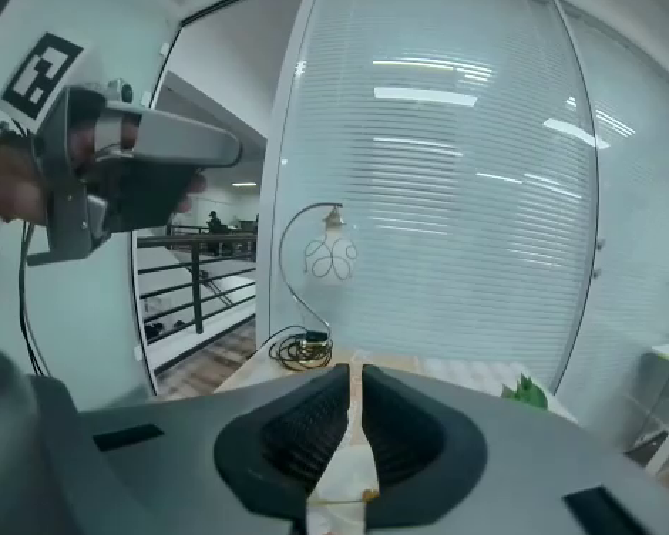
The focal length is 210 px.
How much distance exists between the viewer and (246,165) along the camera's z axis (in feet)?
13.035

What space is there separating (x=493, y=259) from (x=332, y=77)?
762mm

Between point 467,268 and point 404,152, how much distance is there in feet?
1.238

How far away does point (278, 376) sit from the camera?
45.5 centimetres

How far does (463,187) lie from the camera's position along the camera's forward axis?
0.520m

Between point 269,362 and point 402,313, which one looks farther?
point 402,313

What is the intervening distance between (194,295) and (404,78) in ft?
6.642

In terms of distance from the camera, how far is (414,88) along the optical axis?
1.667 feet

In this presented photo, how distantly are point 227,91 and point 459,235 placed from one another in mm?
2215

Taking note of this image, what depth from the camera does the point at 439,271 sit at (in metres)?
0.563

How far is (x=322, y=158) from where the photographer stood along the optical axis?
0.601 metres

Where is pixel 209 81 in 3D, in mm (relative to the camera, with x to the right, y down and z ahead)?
(-1058, -1498, 1299)

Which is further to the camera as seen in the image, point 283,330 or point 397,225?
point 283,330

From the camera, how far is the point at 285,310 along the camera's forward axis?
0.683 metres

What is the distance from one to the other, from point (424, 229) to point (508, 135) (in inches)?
15.92

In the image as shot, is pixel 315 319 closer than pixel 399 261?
No

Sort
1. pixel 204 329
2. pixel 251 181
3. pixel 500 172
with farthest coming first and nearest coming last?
pixel 251 181, pixel 204 329, pixel 500 172

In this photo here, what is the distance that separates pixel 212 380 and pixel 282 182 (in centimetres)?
149.3

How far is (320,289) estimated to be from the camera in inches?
25.19

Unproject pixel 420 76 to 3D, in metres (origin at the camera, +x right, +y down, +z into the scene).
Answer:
(0.257, -0.597, 0.496)

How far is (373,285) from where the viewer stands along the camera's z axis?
0.607m

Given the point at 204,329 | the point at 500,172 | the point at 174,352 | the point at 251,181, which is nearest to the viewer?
the point at 500,172

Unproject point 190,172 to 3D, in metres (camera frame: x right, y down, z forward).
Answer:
(-0.104, -0.066, 0.132)
